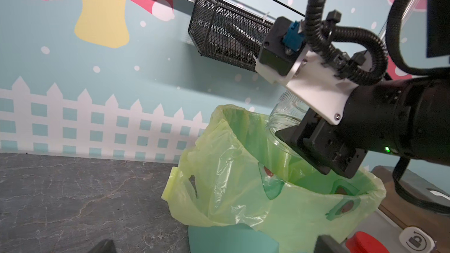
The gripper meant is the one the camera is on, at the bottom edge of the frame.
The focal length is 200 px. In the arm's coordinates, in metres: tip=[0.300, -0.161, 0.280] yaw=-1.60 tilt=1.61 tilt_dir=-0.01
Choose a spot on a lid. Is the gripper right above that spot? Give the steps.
Lid: pixel (367, 249)
Spot straight below the gripper: below the image
Offset right in the image ≈ 0.344 m
Offset up in the image ≈ 0.189 m
Image right, in the arm's axes = (cos(yaw), sin(yaw)) = (cos(-1.60), sin(-1.60)) = (-0.029, -1.000)
Image up, in the arm's axes = (-sin(yaw), cos(yaw)) = (1.000, -0.029)
Move = offset right × image right + offset up × image up = 0.344 × (-0.029, -1.000) + 0.189 × (1.000, -0.029) = (0.179, -0.349) m
Goal = tip + move = (0.300, -0.161) + (0.179, -0.349) = (0.479, -0.510) m
Distance to move = √(0.179² + (-0.349)²) = 0.392 m
Lined up (within 0.02 m)? 0.392 ≥ 0.02, so no
